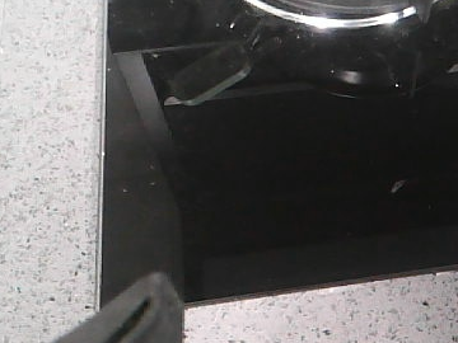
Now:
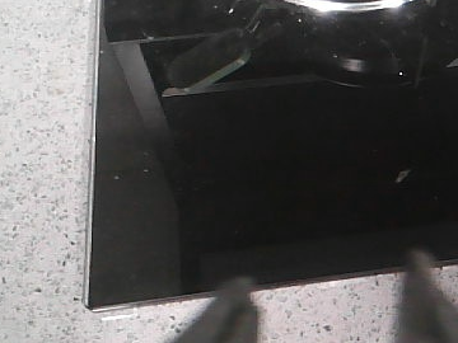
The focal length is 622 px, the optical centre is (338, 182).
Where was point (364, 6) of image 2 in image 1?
[360, 23]
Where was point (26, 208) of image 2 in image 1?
[39, 221]
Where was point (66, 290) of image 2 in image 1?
[79, 298]
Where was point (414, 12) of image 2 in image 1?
[407, 27]
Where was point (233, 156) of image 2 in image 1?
[235, 169]
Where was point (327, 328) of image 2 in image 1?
[326, 332]
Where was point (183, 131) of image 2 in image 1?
[188, 145]
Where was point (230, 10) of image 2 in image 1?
[231, 26]
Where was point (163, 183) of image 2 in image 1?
[169, 195]
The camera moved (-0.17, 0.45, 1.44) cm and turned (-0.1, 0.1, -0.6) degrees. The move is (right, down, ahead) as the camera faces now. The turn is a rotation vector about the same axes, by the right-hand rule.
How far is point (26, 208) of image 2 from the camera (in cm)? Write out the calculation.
Match in image 1: (39, 221)
Lens distortion: small
Corrected for the turn = (39, 221) rotated by (0.1, -0.1, 0.6) degrees = (37, 217)
Disparity in x = 37 - 26 = 11 px
Pixels from centre = 37 - 338 = -301 px
Depth = (focal length * move right - pixels from centre * move ahead) / disparity = (622 * (-0.17) - (-301) * 1.44) / 11 = (-105.74 - (-433.44)) / 11 = 327.7 / 11 = 29.8 cm
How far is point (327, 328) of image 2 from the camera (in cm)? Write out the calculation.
Match in image 1: (326, 332)
Lens distortion: small
Corrected for the turn = (326, 332) rotated by (0.1, -0.1, 0.6) degrees = (323, 331)
Disparity in x = 323 - 327 = -4 px, too small to triangulate
Depth ~ 26.9 cm
